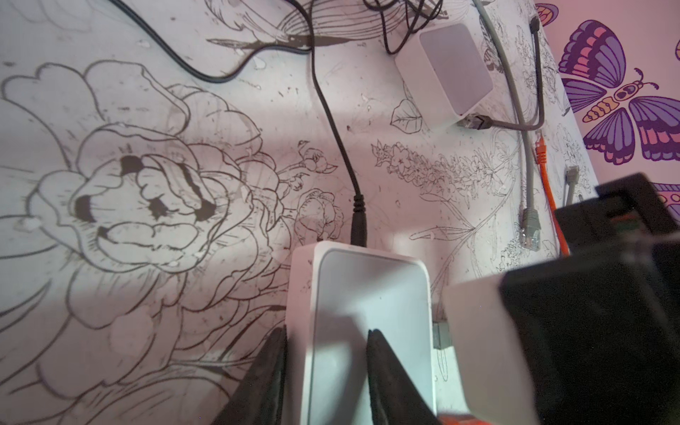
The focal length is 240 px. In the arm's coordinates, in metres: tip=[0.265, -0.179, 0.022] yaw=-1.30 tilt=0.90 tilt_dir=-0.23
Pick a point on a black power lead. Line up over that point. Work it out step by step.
Black power lead: at (194, 73)
Where the gripper would land: (324, 345)
Gap right in the image ≈ -0.059 m
Gap up in the image ≈ 0.105 m
Image right, in the arm's axes = (cos(yaw), sin(yaw)) = (cos(-1.30), sin(-1.30)) = (0.267, -0.964)
Image up, in the arm's axes = (-sin(yaw), cos(yaw)) = (0.964, 0.267)
Move = gap right × image right + gap up × image up = -0.059 × (0.267, -0.964) + 0.105 × (0.964, 0.267) = (0.085, 0.085) m
New position = tip + move = (0.265, -0.179) + (0.085, 0.085) = (0.350, -0.094) m
Length of the move = √(0.085² + 0.085²) = 0.120 m
Lined up before moving (within 0.02 m)? 0.120 ≥ 0.02, so no
